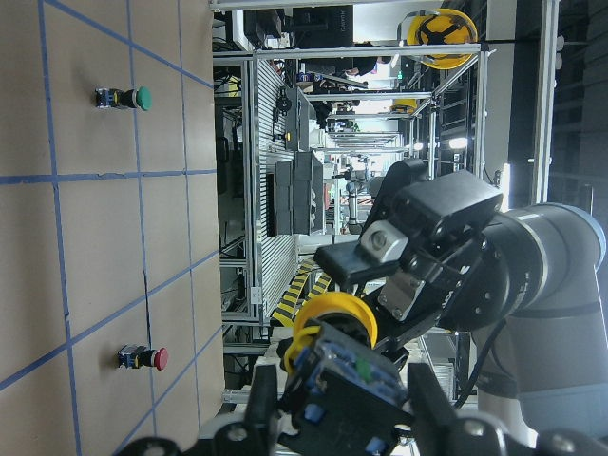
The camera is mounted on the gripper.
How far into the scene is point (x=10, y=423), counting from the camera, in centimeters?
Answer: roughly 53.5 centimetres
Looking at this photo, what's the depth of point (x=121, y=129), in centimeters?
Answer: roughly 77.6 centimetres
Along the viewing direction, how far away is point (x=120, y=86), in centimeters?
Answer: roughly 77.0 centimetres
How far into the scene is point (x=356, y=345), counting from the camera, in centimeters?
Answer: roughly 15.6 centimetres
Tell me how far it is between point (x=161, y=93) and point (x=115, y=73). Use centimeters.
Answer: roughly 17.7 centimetres
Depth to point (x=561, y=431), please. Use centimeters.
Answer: roughly 10.5 centimetres
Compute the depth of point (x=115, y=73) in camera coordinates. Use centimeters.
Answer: roughly 75.5 centimetres
